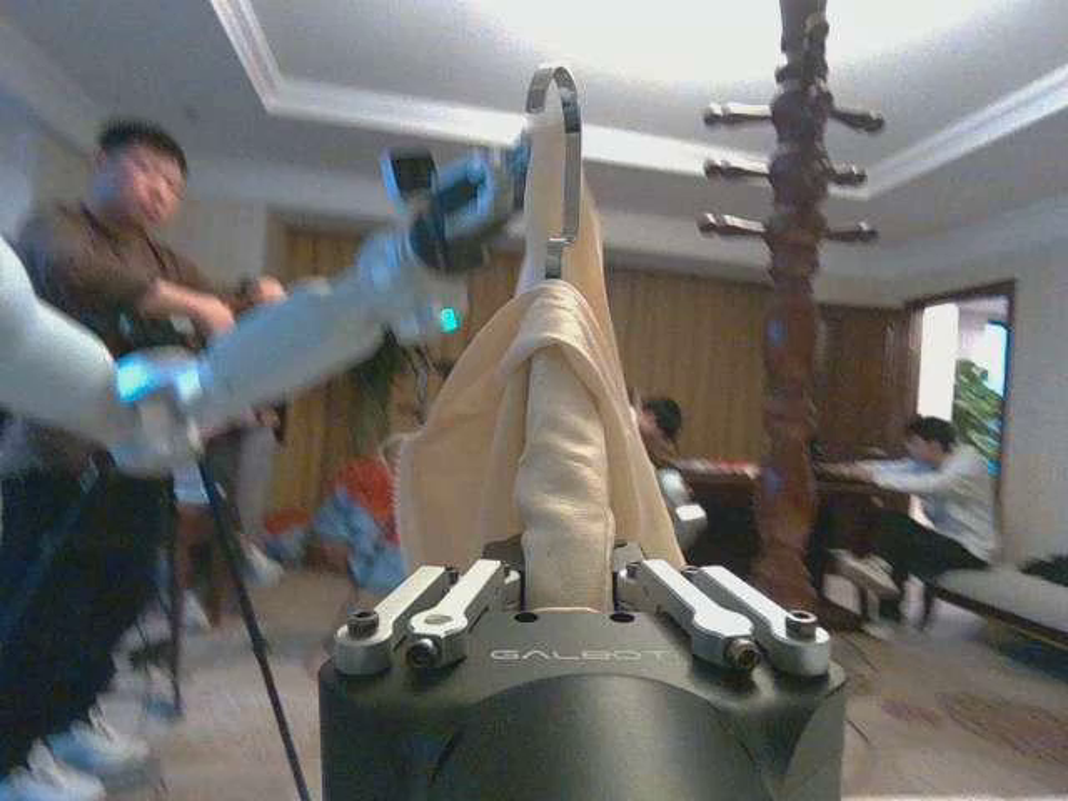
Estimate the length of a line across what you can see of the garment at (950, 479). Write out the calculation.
Actual size ≈ 41.6 cm
Edge pixels: (924, 513), (974, 450)
Size in pixels = √((974 − 924)² + (513 − 450)²) = 80 px
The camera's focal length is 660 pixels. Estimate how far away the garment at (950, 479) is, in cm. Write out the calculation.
Distance from the camera = focal length × actual size ÷ size in pixels = 660 × 41.6 ÷ 80 = 343.2 cm
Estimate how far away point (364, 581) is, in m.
3.485
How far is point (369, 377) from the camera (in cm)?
457.0
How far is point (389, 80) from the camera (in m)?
3.175
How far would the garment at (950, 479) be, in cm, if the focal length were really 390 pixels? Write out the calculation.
Distance from the camera = focal length × actual size ÷ size in pixels = 390 × 41.6 ÷ 80 = 202.8 cm
